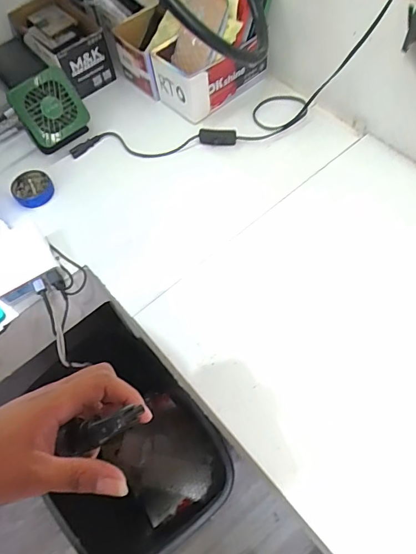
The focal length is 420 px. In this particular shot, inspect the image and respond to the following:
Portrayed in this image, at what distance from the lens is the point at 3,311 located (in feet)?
1.843

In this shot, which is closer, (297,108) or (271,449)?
(271,449)

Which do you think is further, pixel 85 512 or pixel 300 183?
pixel 85 512

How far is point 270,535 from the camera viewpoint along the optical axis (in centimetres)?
108.7

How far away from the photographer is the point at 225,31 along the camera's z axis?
0.614 m

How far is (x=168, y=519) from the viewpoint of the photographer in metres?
1.063

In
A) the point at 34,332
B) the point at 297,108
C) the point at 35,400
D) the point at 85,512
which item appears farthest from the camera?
the point at 85,512

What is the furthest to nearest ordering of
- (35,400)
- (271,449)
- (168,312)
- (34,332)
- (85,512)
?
(85,512) > (34,332) > (168,312) > (271,449) > (35,400)

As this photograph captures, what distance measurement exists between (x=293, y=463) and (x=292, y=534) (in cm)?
77.5

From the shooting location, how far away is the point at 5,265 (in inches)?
24.02

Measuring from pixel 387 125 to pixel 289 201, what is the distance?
7.92 inches

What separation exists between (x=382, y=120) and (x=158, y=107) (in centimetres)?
38.0

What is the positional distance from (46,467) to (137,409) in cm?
7.2

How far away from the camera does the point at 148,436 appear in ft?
3.817

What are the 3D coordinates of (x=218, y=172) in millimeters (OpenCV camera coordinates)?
(17, -167, 662)

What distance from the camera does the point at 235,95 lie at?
72.0 centimetres

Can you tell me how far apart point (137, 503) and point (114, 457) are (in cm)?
13.2

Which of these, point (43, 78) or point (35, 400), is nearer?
point (35, 400)

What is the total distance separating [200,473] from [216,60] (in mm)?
962

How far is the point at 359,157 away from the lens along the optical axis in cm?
64.6

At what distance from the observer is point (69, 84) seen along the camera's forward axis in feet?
2.056

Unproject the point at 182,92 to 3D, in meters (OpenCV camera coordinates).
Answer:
(-0.041, -0.298, 0.673)

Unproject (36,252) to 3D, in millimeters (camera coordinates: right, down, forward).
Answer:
(-256, -36, 624)
